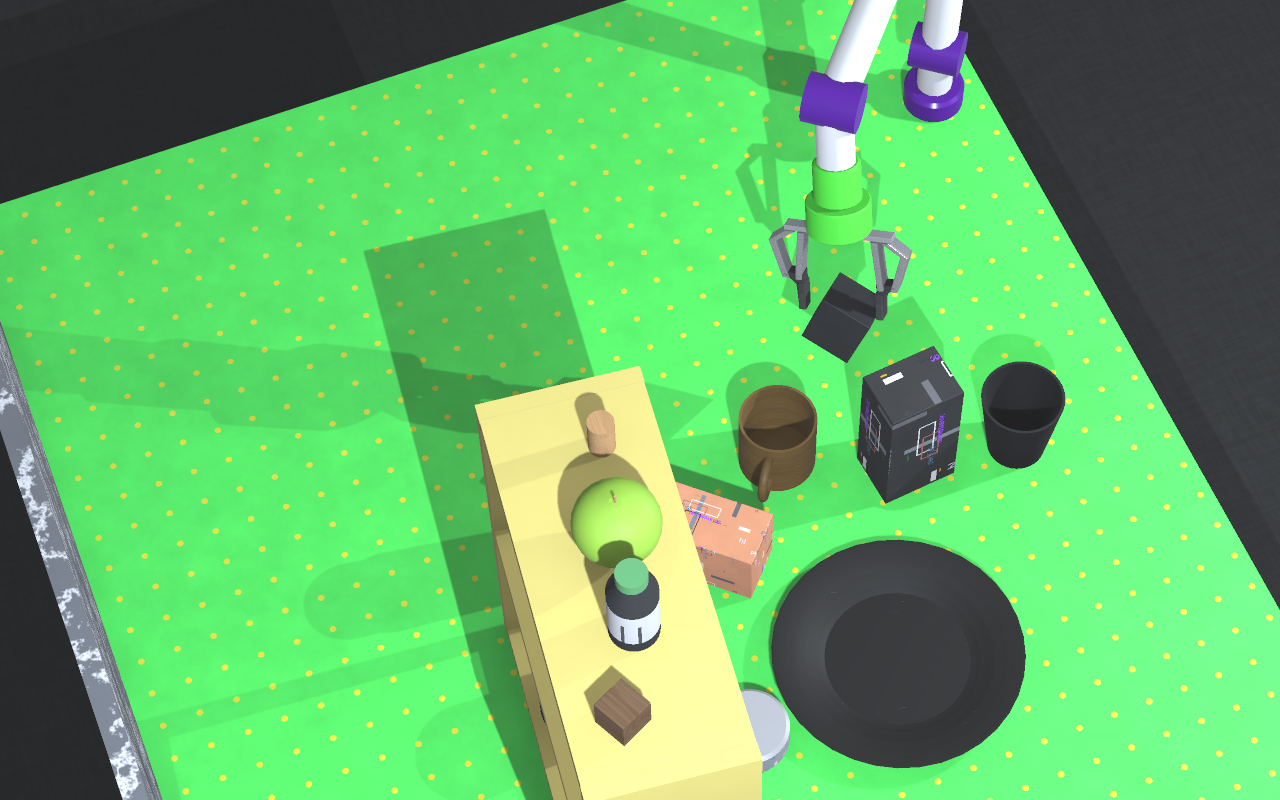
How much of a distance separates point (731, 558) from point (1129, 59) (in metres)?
1.513

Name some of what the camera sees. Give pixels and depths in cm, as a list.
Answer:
- bottle (633, 606): 270.0 cm
- block (842, 318): 327.8 cm

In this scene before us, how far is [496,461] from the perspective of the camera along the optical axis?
2.872 meters

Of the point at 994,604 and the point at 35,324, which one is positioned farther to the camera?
the point at 35,324

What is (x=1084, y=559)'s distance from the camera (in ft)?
10.889

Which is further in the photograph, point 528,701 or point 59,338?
point 59,338

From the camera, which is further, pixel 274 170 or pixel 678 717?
pixel 274 170

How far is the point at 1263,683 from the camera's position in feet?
10.624

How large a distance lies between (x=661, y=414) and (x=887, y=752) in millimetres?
481

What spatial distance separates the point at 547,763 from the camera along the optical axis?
319.1cm

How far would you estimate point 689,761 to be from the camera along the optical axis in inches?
106.70

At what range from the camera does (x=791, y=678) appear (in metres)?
3.237

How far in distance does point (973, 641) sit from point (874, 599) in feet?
0.378

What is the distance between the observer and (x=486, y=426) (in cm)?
289.2

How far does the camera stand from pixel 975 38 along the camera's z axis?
14.711 ft

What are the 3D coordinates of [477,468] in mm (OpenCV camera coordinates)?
(-179, 76, 3395)

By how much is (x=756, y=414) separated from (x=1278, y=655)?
0.616 metres

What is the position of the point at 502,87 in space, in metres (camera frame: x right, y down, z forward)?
(-0.164, -0.372, 3.664)
